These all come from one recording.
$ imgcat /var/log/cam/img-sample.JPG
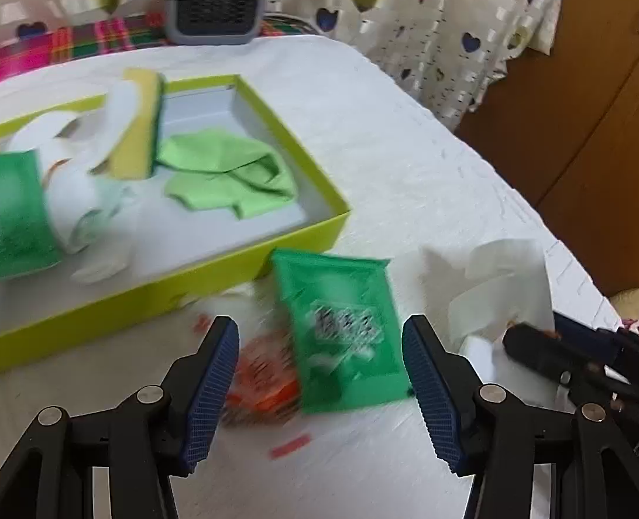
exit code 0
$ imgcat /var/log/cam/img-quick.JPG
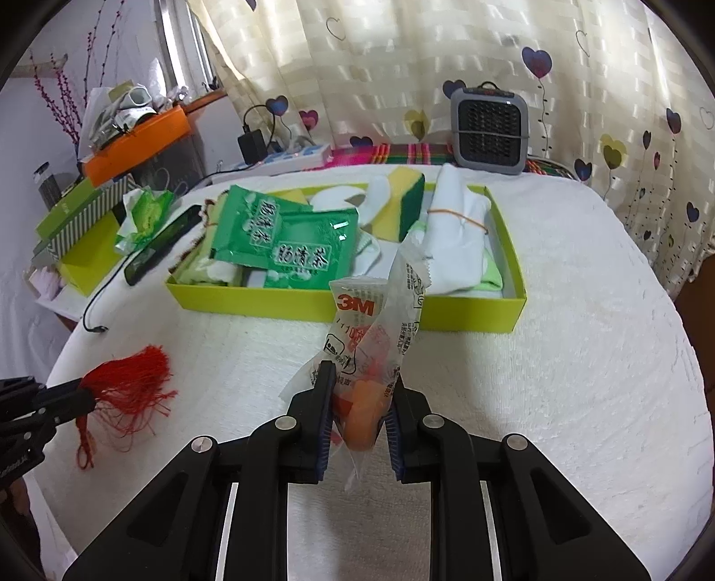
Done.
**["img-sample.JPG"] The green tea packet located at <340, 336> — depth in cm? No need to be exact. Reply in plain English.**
Close to 16cm.

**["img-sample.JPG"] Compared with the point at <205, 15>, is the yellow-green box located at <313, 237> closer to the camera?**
yes

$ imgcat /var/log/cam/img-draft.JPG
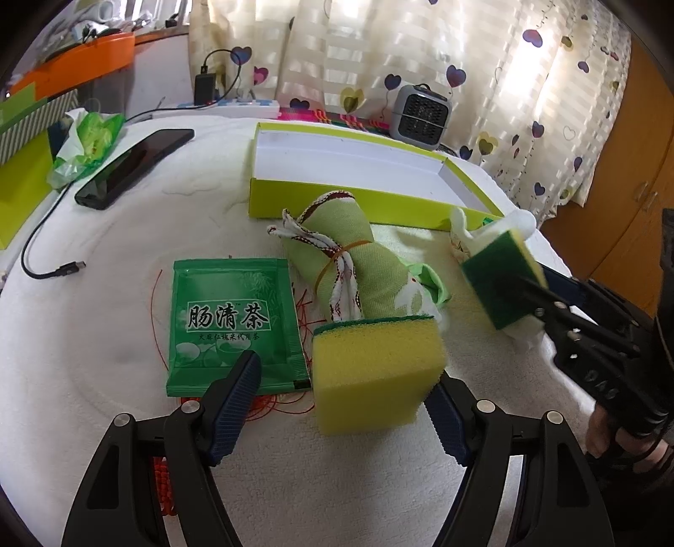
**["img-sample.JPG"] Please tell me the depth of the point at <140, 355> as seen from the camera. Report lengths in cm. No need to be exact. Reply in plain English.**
15cm from the camera.

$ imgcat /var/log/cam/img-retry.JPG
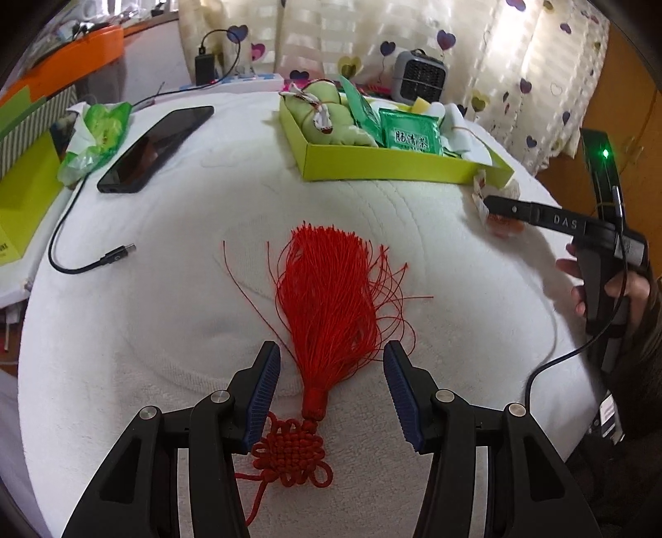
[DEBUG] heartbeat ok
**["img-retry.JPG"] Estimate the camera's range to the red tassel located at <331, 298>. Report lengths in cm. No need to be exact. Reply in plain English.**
Maybe 14cm.

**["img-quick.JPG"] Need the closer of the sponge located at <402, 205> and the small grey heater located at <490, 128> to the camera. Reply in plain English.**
The closer one is the sponge.

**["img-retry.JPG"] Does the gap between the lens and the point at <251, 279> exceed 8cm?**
yes

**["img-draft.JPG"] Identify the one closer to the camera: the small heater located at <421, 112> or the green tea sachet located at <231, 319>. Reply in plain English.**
The green tea sachet is nearer.

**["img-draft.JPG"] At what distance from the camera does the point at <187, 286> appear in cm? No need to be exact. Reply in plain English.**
Somewhere near 13cm.

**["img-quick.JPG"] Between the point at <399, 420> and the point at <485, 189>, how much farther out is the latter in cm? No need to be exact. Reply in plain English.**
I'd say 15cm.

